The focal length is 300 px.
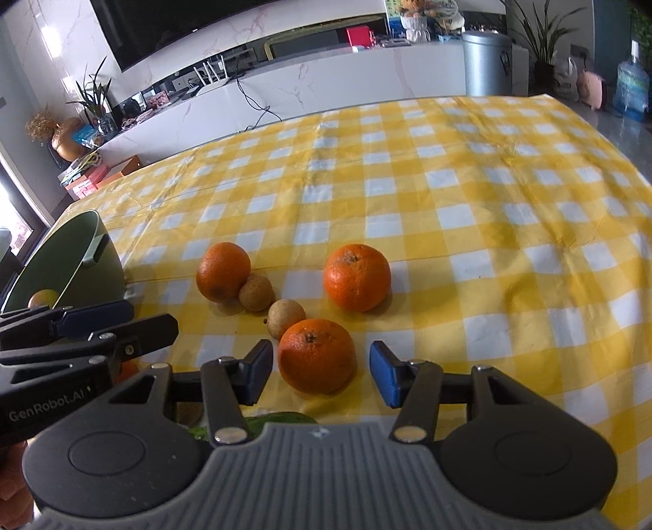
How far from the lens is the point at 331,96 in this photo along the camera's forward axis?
1433 mm

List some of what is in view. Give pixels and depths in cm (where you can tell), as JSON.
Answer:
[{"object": "green colander bowl", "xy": [82, 237], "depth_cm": 29.0}, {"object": "green fruit", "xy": [281, 420]}]

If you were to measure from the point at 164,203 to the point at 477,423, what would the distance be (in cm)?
44.3

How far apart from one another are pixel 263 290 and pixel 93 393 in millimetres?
142

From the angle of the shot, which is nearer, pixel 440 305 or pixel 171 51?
pixel 440 305

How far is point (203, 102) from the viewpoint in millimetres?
1450

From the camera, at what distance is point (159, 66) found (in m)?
1.439

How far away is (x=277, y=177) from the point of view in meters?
0.343

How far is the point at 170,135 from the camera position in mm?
1606

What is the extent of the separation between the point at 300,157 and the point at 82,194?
7.384 feet

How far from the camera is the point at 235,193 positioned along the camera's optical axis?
34.7cm

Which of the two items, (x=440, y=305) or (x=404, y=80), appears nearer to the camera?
(x=440, y=305)

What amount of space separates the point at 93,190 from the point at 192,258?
211.9 centimetres

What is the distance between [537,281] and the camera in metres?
0.176

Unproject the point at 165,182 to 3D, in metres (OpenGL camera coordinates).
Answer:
(-0.255, 0.151, -0.440)

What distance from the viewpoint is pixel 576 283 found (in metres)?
0.167

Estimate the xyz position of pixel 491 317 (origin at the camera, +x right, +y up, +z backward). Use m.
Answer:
(0.107, -0.027, -0.171)

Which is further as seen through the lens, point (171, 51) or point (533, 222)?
point (171, 51)
